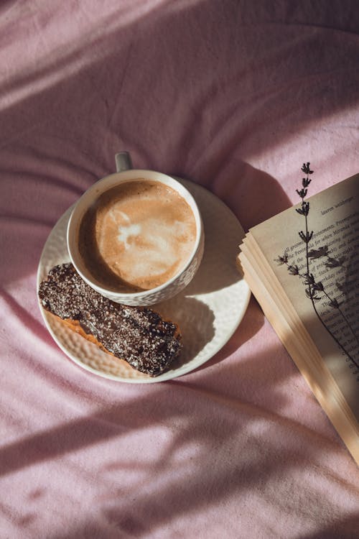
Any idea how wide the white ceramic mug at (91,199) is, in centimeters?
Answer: Approx. 10.0 cm
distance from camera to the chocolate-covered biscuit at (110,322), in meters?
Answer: Approx. 0.589 m
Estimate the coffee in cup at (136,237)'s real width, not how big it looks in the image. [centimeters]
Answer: Approx. 10.1 cm
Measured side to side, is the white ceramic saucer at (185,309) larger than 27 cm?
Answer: No
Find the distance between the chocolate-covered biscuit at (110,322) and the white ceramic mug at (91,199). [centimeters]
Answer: Approx. 9.3 cm
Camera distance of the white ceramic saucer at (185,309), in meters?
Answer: Approx. 0.599 m
